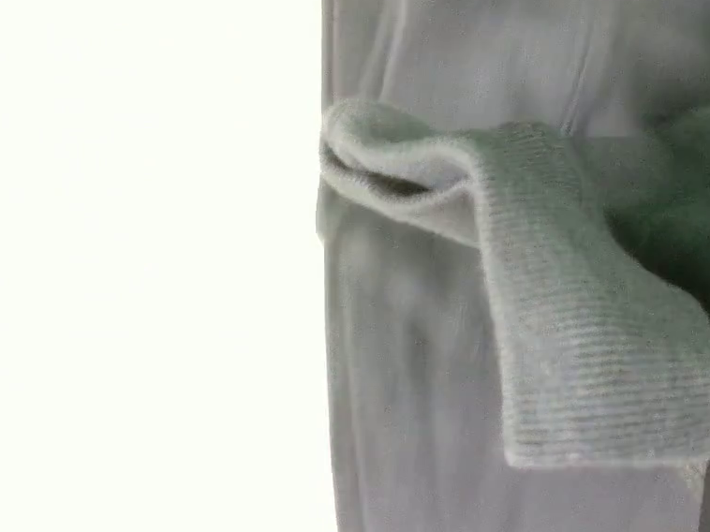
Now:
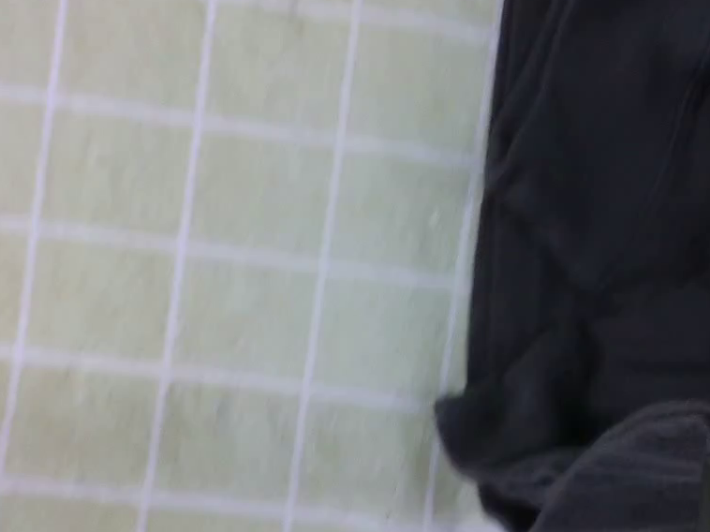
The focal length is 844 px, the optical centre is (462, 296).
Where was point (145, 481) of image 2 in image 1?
out of view
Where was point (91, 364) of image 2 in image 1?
out of view
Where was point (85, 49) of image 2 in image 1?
out of view
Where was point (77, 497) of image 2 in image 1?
out of view
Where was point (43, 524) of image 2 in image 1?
out of view
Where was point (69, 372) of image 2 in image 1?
out of view
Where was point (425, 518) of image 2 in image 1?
out of view
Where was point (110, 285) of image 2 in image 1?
out of view
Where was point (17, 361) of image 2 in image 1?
out of view
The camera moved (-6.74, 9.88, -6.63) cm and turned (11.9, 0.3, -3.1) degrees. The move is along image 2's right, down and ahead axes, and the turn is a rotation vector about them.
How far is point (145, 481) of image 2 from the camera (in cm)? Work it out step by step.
Same point in image 1: out of view, so can't triangulate
Depth ≈ 28.8 cm
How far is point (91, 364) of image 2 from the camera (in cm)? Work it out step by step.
Same point in image 1: out of view, so can't triangulate
Depth ≈ 28.6 cm
